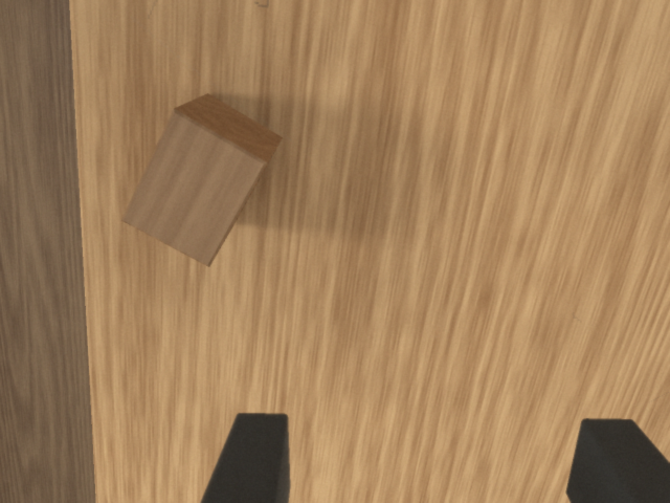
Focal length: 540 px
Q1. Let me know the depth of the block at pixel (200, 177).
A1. Looks like 12.2 cm.

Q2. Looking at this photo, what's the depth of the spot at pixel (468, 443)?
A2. Looks like 18.9 cm.

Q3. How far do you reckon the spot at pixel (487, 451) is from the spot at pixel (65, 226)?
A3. About 109.7 cm apart.

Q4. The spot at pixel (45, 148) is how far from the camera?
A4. Its depth is about 104.1 cm.

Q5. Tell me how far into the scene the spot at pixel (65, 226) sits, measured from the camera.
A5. 110.0 cm from the camera.

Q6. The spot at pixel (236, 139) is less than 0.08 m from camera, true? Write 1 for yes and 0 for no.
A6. 0

